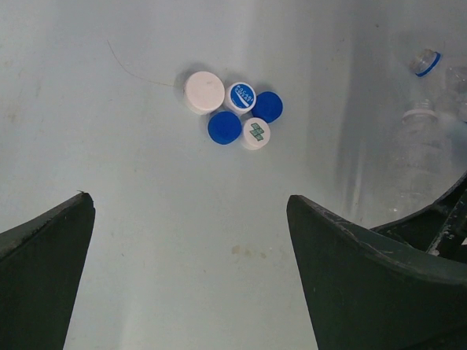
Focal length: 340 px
Should I tell a person facing the camera to turn to their right from the blue cap at 223,122 to find the bottle at 464,82?
1: yes
2: no
Answer: 2
Would you disagree or agree with calling it a mistake to say the bottle at 464,82 is left of the gripper from the camera's view?
1: disagree
2: agree
Answer: 2
